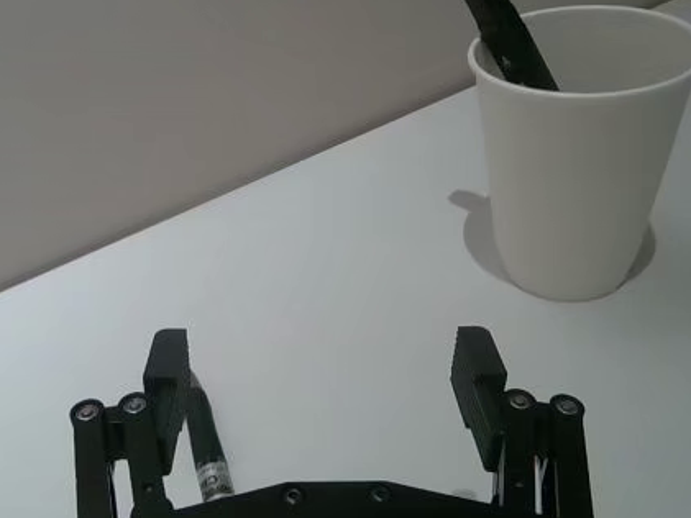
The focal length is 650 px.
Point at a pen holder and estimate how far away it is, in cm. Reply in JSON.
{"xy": [575, 154], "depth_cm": 24.4}
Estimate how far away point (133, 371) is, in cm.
31.5
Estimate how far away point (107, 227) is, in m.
0.404
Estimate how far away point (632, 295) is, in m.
0.296
